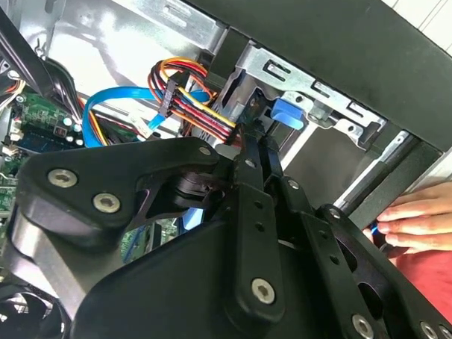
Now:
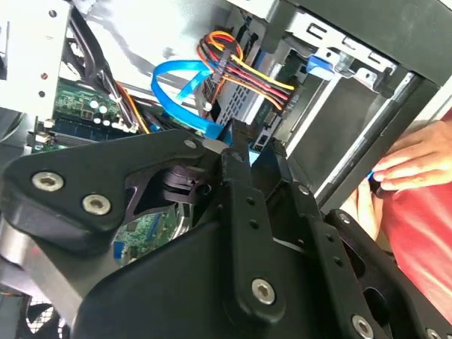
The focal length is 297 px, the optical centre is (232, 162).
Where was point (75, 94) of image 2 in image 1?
[50, 109]
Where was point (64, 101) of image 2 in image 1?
[38, 115]
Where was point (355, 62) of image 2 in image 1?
[335, 111]
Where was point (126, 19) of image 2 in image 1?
[110, 36]
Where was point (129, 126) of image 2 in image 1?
hidden
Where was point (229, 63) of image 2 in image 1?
[177, 97]
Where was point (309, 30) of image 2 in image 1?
[266, 68]
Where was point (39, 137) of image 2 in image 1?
[6, 149]
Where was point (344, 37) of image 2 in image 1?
[314, 81]
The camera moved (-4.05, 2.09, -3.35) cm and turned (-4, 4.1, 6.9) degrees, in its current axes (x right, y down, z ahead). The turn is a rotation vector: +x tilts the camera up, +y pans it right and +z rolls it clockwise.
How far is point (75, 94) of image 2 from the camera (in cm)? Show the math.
Match in image 1: (50, 109)
Lens distortion: small
Corrected for the turn = (50, 109) rotated by (4, -4.1, -6.9) degrees = (10, 109)
Parallax in x = 10 - 75 = -65 px
Pixels from centre = 10 - 232 = -222 px
Depth = (focal length * move right - pixels from centre * move ahead) / parallax = (297 * (-4.05) - (-222) * (-3.35)) / (-65) = (-1202.85 - 743.7) / (-65) = -1946.55 / (-65) = 29.9 cm
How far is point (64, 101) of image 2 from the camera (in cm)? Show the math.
Match in image 1: (38, 115)
Lens distortion: small
Corrected for the turn = (38, 115) rotated by (4, -4.1, -6.9) degrees = (-2, 117)
Parallax in x = -2 - 64 = -66 px
Pixels from centre = -2 - 232 = -234 px
Depth = (focal length * move right - pixels from centre * move ahead) / parallax = (297 * (-4.05) - (-234) * (-3.35)) / (-66) = (-1202.85 - 783.9) / (-66) = -1986.75 / (-66) = 30.1 cm
